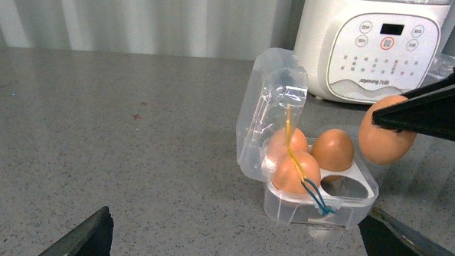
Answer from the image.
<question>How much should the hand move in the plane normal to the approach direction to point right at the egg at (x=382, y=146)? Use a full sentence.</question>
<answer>The sideways and vertical offset from the gripper's axis to the egg at (x=382, y=146) is 13.4 centimetres right and 5.0 centimetres down.</answer>
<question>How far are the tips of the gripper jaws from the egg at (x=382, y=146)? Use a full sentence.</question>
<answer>The gap between the jaw tips and the egg at (x=382, y=146) is about 20.2 centimetres.</answer>
